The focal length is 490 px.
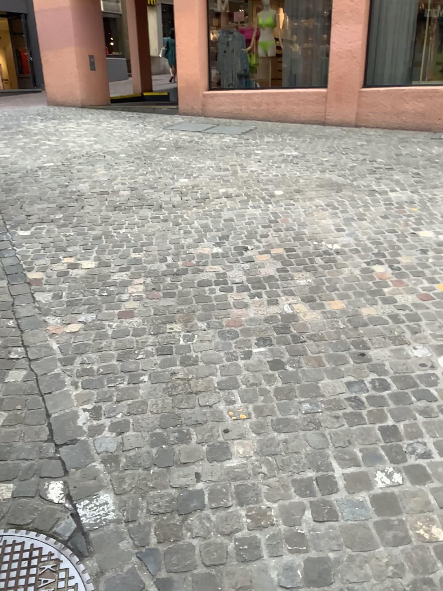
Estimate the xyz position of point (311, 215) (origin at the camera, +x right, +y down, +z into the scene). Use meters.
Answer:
(0.80, -0.66, 4.33)

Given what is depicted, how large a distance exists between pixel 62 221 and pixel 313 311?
2.56 metres

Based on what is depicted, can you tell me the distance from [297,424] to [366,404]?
1.10 feet

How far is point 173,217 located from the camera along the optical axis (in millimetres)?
4379

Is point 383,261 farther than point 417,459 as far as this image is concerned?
Yes

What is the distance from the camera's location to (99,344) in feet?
8.65

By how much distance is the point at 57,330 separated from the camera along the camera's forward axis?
2770 millimetres

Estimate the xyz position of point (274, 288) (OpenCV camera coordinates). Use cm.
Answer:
(35, 0, 313)

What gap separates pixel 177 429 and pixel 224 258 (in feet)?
5.68

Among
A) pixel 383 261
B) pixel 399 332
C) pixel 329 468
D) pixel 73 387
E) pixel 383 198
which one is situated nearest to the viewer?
pixel 329 468

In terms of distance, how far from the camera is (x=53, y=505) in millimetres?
1739

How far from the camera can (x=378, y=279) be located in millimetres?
3191

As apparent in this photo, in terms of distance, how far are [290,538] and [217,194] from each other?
3.78 m

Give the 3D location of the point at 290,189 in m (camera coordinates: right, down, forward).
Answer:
(0.71, -1.01, 4.98)

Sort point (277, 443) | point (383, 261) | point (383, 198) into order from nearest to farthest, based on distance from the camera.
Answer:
1. point (277, 443)
2. point (383, 261)
3. point (383, 198)

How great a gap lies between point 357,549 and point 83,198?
13.7ft

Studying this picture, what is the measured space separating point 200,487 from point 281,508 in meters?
0.30

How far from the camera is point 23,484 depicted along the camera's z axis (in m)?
1.82

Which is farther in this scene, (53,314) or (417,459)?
(53,314)

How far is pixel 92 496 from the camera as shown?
1.77 m

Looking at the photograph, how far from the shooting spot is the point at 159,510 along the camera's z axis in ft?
5.63

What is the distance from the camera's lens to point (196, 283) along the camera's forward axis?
323 centimetres

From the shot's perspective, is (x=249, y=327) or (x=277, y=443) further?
(x=249, y=327)
